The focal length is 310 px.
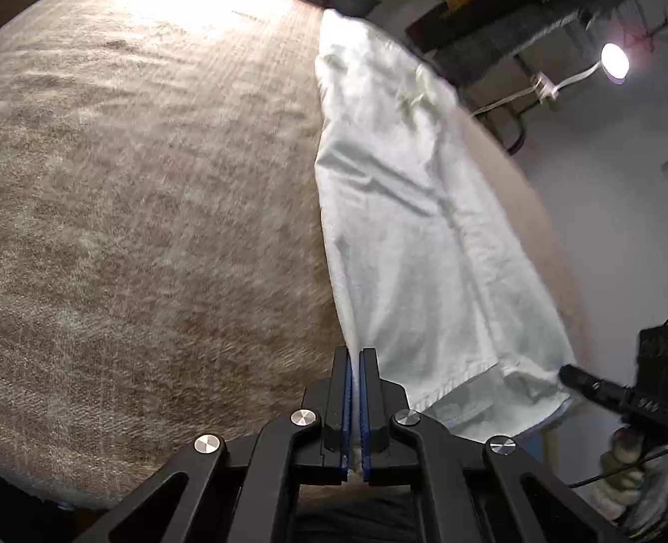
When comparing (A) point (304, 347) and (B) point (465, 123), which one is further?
(B) point (465, 123)

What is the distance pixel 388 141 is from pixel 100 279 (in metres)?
0.238

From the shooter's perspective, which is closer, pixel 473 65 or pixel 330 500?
pixel 330 500

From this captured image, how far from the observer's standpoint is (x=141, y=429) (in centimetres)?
9.7

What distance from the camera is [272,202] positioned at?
0.184 m

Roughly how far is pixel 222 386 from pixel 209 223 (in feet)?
0.278

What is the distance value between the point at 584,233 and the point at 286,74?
1380mm

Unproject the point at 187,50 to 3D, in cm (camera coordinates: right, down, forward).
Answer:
(-12.9, -19.0, 19.0)

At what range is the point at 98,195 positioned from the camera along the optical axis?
123mm

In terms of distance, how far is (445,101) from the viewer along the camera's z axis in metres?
0.407

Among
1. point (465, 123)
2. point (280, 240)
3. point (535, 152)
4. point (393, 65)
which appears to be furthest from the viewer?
point (535, 152)

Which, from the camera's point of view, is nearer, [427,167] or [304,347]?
[304,347]

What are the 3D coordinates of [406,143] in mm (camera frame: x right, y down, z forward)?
(68, -123, 270)

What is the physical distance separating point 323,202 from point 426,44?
104.0 cm

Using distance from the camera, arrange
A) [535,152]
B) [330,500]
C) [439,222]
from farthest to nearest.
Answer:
[535,152]
[439,222]
[330,500]

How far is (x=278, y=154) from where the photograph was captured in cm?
19.9

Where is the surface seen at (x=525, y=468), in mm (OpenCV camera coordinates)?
(45, 47, 51)

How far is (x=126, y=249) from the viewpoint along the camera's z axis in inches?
4.90

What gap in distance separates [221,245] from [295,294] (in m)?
0.048

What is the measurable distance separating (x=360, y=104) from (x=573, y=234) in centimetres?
132.0

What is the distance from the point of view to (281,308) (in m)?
0.160

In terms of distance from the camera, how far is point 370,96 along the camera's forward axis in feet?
0.890

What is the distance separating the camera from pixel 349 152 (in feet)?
0.693
